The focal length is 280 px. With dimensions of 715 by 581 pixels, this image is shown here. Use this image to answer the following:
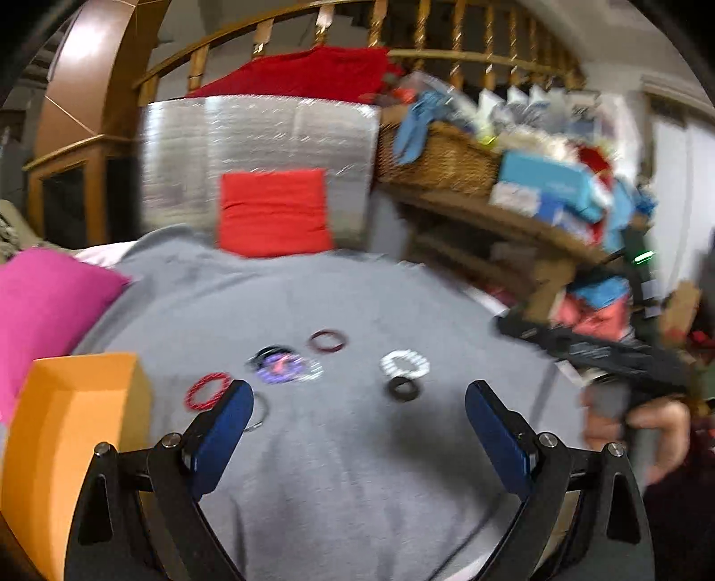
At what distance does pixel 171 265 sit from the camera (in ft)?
1.741

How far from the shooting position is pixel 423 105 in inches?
25.84

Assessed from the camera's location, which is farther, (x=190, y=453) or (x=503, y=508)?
(x=503, y=508)

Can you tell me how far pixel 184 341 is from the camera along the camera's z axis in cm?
36.4

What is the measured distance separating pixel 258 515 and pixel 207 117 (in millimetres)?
1148

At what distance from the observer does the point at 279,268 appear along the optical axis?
2.202ft

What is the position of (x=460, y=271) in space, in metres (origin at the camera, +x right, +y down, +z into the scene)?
(0.462, -0.163, 1.160)

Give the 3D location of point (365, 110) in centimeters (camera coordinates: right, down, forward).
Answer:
(3.3, -79.1, 89.9)

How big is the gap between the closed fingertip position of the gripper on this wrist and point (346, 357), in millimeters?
253

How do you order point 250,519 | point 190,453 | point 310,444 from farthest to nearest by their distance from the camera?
point 310,444 → point 250,519 → point 190,453

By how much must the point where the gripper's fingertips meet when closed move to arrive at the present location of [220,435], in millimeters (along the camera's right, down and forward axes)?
(-46, 8, -53)

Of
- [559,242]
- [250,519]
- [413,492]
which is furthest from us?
[559,242]

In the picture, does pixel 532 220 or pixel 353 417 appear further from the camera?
pixel 532 220

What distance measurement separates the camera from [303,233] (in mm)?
894

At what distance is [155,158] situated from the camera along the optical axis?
71.9 centimetres

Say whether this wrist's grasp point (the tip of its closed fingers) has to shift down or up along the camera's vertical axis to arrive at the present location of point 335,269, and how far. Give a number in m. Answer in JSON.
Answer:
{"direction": "up", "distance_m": 0.133}

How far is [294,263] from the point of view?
716mm

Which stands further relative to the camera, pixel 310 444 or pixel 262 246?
pixel 262 246

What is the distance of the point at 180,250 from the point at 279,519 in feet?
2.112

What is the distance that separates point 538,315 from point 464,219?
0.351m

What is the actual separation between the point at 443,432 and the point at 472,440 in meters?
0.036

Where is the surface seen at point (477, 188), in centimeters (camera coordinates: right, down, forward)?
(38.2, -37.9, 75.6)

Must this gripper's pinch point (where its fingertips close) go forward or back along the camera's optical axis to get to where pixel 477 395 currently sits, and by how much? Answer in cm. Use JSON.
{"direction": "back", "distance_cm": 2.9}

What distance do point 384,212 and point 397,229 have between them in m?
0.114

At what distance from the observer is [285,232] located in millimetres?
869

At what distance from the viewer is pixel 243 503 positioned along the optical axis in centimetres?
18.1

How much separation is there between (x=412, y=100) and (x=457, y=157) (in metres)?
0.251
